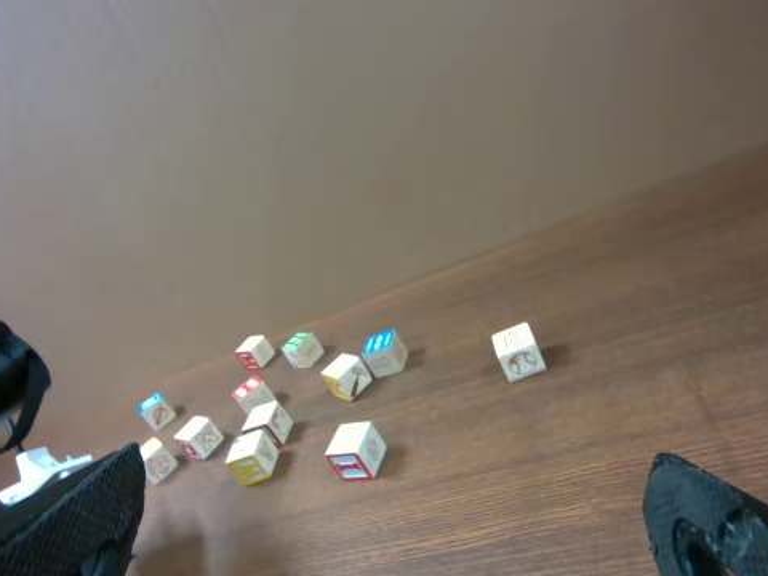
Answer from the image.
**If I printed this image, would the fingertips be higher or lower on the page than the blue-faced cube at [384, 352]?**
Lower

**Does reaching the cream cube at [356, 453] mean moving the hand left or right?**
Left

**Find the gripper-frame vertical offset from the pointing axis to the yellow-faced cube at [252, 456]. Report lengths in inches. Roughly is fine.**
Down 9 inches

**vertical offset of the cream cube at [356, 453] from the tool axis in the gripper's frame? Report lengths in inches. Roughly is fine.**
Down 7 inches

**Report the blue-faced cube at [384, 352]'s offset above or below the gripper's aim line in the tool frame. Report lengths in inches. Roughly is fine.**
Down 7 inches

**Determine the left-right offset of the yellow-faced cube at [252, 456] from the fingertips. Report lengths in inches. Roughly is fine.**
Left 5 inches

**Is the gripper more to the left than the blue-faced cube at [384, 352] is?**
No

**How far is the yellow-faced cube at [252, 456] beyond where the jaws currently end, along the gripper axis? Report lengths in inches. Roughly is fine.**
10 inches

